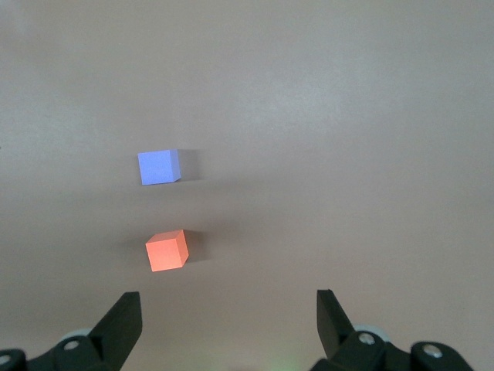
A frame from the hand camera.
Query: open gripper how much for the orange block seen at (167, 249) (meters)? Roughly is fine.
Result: 0.08 m.
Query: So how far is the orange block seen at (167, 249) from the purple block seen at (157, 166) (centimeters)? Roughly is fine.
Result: 16 cm.
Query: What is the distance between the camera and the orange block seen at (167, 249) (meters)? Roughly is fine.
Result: 0.58 m.
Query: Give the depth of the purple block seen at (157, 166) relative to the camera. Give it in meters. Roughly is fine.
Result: 0.55 m.
